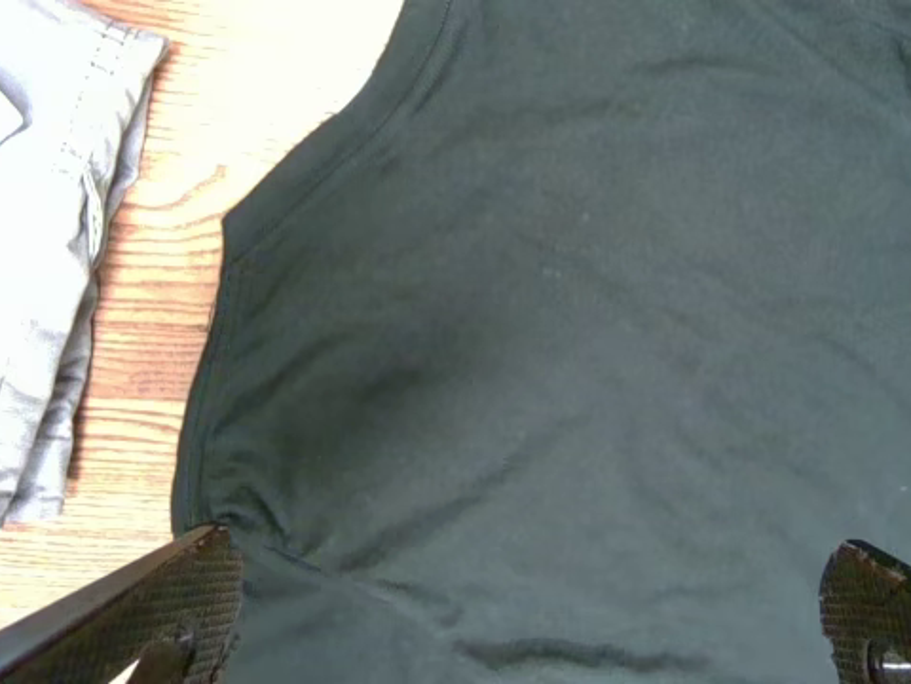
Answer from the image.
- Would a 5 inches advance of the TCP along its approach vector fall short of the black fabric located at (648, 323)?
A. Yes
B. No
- A
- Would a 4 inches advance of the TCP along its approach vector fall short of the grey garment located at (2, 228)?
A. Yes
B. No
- A
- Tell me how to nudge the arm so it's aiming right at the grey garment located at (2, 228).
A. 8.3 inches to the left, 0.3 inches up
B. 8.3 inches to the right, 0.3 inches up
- A
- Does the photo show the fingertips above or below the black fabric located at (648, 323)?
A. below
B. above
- A
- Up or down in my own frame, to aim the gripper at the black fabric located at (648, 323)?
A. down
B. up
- A
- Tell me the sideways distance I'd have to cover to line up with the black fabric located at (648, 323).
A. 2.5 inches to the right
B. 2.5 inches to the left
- A
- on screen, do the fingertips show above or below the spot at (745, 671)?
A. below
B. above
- B
